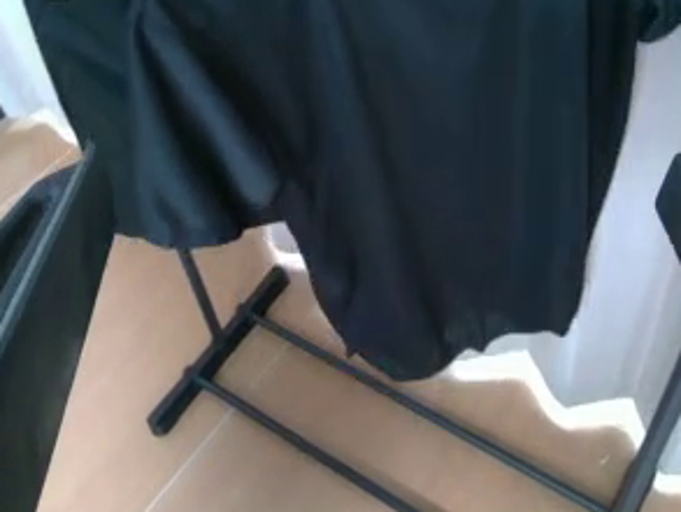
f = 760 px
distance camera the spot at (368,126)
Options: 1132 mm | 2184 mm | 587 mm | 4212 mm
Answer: 587 mm
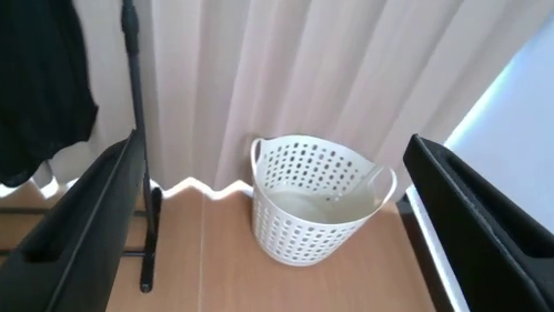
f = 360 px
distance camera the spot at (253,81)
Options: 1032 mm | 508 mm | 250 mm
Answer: 1032 mm
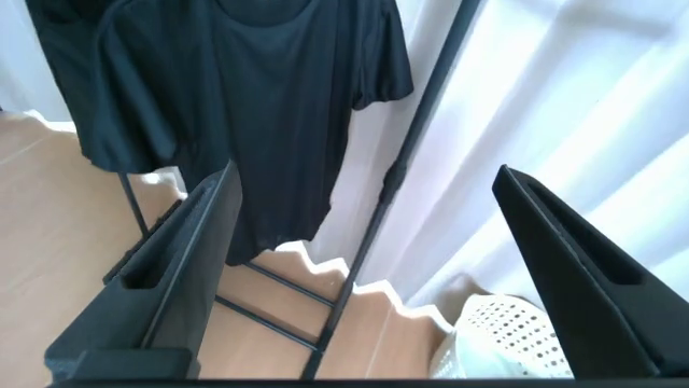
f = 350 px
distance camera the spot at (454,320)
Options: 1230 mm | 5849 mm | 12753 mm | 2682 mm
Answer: 1230 mm
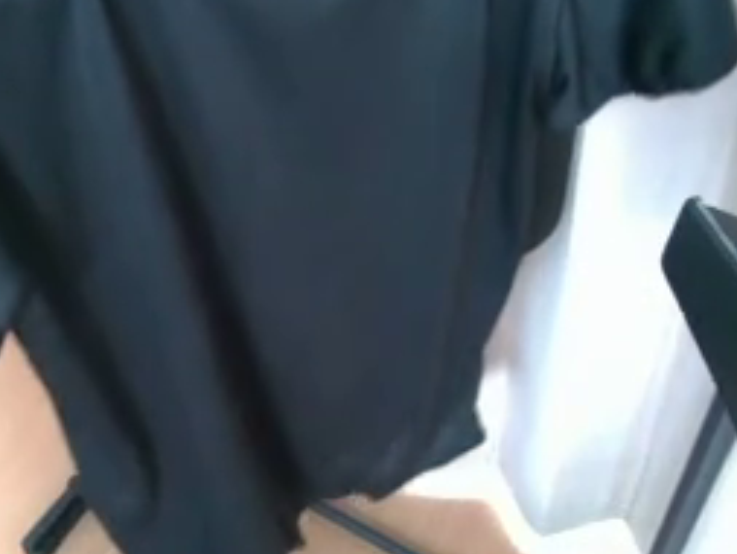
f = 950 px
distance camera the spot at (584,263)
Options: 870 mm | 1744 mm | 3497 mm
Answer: 870 mm
